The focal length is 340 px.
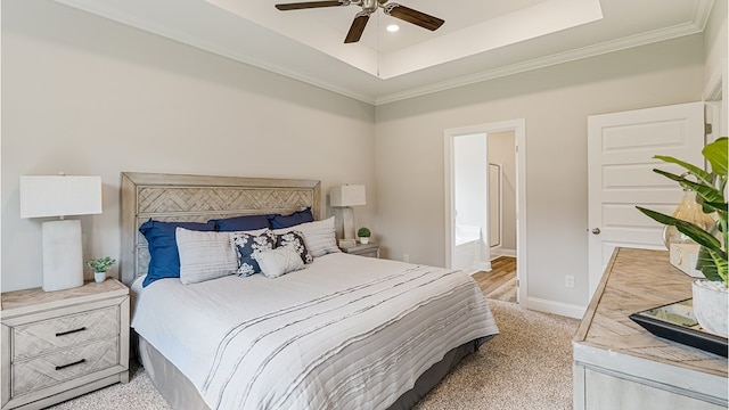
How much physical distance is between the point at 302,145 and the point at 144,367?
2.67m

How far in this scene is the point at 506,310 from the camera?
145 inches

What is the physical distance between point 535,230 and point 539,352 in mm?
1455

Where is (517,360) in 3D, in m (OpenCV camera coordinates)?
(1.17, 1.19, 2.57)

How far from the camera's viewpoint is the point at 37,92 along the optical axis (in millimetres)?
2326

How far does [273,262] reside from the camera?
2.62 metres

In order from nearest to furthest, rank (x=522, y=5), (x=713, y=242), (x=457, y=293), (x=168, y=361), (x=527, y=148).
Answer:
(x=713, y=242) → (x=168, y=361) → (x=457, y=293) → (x=522, y=5) → (x=527, y=148)

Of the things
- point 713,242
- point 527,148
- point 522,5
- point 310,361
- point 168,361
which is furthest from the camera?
point 527,148

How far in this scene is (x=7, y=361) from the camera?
1879mm

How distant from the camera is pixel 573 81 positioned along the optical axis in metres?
3.47

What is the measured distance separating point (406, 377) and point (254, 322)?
33.8 inches

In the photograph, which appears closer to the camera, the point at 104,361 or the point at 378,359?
the point at 378,359

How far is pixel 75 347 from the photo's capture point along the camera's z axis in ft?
6.89

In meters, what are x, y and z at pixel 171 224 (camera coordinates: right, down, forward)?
(-1.57, 0.16, 2.74)

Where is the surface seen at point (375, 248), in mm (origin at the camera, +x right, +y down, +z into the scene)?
(139, 564, 4324)

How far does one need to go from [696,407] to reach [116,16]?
12.5ft

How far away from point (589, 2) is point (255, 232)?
11.4 ft

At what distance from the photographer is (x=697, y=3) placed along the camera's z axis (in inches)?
101

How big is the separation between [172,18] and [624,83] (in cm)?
409

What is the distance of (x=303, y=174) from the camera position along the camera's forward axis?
4.13m

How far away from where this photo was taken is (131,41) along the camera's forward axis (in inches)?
108

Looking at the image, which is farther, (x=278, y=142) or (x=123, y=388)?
(x=278, y=142)

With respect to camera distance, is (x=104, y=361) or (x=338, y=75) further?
(x=338, y=75)
